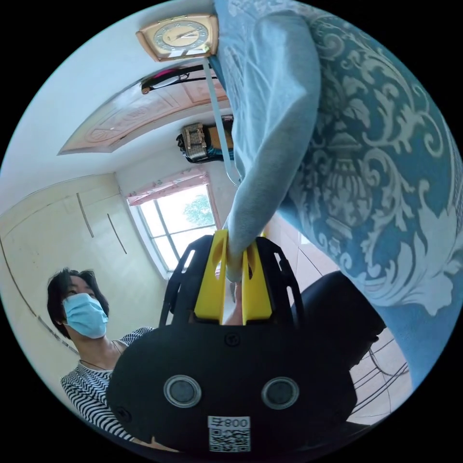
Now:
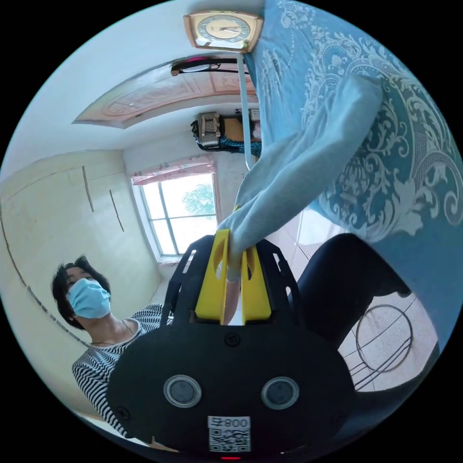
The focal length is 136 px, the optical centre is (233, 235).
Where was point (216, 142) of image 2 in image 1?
[204, 152]
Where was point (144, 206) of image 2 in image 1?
[144, 225]
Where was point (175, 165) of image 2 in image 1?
[168, 181]
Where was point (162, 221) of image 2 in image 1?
[164, 237]
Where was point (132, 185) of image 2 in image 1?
[129, 206]
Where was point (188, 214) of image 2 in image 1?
[191, 227]
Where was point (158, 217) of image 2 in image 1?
[159, 234]
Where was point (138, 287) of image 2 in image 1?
[147, 306]
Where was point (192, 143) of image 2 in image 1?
[181, 157]
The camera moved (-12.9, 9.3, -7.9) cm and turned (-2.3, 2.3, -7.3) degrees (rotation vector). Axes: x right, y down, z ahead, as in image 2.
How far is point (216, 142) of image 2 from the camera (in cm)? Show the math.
Same point in image 1: (204, 152)
Lens distortion: too large to triangulate
Estimated depth ≈ 249.0 cm
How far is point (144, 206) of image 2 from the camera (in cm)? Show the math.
Same point in image 1: (144, 225)
Lens distortion: too large to triangulate
Estimated depth ≈ 431.5 cm
